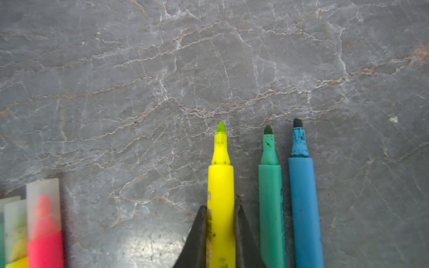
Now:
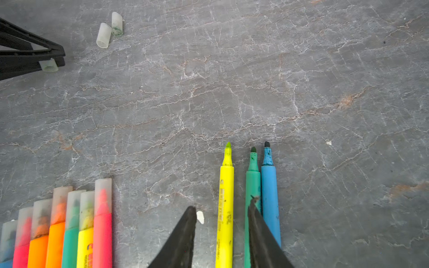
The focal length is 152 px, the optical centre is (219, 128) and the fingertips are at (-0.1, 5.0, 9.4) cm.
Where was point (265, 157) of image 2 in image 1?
[295, 143]
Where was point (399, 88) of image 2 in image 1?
out of view
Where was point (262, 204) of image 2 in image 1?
[293, 216]
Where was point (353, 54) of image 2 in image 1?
out of view
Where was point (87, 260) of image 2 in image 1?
out of view
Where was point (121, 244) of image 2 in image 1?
out of view
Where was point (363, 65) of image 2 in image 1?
out of view
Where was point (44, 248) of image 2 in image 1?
out of view
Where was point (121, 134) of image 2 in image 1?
[70, 109]
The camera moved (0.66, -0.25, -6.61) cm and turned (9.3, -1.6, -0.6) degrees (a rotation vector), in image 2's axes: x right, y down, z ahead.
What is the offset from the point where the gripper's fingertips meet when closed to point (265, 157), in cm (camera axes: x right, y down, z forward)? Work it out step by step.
Same point in image 1: (295, 143)
Lens distortion: small
Without the rotation = (295, 143) rotated by (-9.3, 1.6, 0.6) degrees = (303, 170)
Parallax in x = 303 - 265 = 38 px
Pixels from centre = 303 - 219 = 84 px
Depth = (focal length * move right - pixels from centre * move ahead) / parallax = (152 * 0.66 - 84 * (-6.61)) / 38 = (100.32 - (-555.24)) / 38 = 655.56 / 38 = 17.3 cm
Right of the camera ~ 5.1 cm
Down from the camera ~ 3.0 cm
Offset = (right, down, depth) - fingertips = (5.1, 3.0, 17.3) - (-0.1, 5.0, 9.4) = (5.2, -2.0, 7.9) cm
Would closing now pinch that exact spot? no
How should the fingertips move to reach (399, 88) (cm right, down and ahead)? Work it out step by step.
Same point in image 1: out of view, so can't triangulate
Depth by eye ~ 18.7 cm
Right of the camera ~ 22.2 cm
Down from the camera ~ -4.6 cm
Offset = (right, down, depth) - fingertips = (22.2, -4.6, 18.7) - (-0.1, 5.0, 9.4) = (22.3, -9.6, 9.3) cm
Would closing now pinch that exact spot? no
